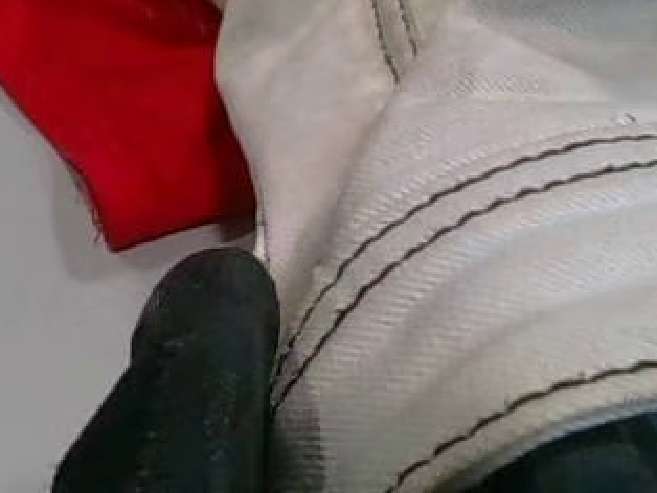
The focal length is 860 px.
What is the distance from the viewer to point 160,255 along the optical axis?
0.217 meters

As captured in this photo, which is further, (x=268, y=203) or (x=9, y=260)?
(x=9, y=260)

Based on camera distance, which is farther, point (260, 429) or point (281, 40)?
point (281, 40)

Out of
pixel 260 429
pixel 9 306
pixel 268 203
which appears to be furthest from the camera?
pixel 9 306

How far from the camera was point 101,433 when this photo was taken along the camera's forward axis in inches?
2.57

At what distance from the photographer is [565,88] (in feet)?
0.355

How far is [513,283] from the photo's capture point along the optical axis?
7.3cm

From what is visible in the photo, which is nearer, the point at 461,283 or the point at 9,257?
the point at 461,283

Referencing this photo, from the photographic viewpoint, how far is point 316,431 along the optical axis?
0.242ft

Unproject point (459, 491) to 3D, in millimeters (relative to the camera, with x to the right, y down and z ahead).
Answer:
(10, 18, 64)

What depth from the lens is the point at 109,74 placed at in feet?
0.820

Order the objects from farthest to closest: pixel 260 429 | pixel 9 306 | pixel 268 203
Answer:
pixel 9 306
pixel 268 203
pixel 260 429

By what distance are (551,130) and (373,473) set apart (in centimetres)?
4.3

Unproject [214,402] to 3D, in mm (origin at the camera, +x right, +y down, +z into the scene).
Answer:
(-9, 12, 63)

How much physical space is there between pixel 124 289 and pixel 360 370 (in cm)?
14.5

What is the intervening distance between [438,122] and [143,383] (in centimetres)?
4.9

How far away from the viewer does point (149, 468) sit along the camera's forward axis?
0.060 m

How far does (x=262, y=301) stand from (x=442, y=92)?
45mm

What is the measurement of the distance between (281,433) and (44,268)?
0.156 meters

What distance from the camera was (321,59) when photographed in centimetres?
14.1

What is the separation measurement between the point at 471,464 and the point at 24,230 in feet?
0.618

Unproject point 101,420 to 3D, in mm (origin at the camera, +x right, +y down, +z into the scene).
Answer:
(-18, 14, 66)

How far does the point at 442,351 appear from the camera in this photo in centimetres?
7.0
